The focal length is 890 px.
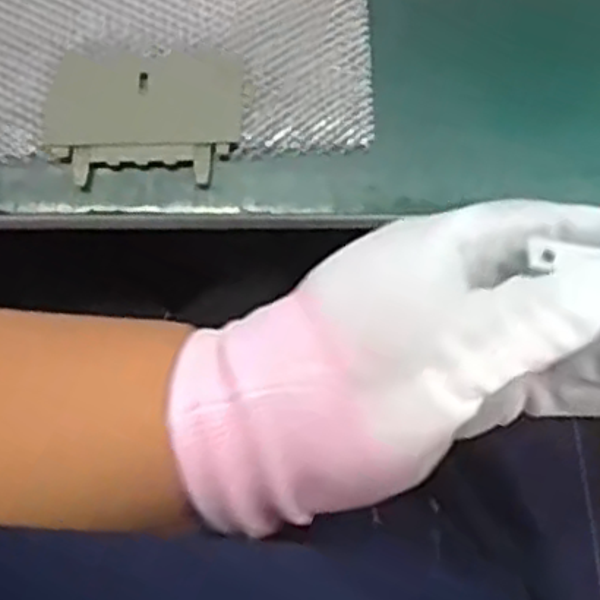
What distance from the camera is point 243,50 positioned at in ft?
1.285

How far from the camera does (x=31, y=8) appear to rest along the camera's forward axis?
40.0 centimetres

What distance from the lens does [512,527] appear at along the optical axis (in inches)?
16.62

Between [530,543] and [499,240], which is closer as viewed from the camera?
[499,240]

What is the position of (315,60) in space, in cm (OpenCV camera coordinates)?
(0.7, -10.8, 39.1)

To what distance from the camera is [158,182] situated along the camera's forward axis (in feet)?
1.264

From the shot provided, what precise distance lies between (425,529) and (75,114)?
0.772ft

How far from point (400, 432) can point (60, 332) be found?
0.354 feet

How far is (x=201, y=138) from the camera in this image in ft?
1.256

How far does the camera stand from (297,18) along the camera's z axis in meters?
0.394

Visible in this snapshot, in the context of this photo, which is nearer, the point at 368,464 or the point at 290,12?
the point at 368,464

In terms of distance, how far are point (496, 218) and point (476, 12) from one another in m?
0.178

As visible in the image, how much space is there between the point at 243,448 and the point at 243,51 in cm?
21.0

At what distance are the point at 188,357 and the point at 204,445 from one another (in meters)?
0.024

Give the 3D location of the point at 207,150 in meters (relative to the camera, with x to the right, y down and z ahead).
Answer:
(-0.041, -0.066, 0.383)

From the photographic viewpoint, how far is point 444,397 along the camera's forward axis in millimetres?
236

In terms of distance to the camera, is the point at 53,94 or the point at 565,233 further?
the point at 53,94

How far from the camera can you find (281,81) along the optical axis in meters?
0.390

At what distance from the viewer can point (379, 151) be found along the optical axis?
0.387 meters

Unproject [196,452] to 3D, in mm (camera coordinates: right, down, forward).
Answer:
(-28, 40, 248)

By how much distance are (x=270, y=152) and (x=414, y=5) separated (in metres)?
0.098
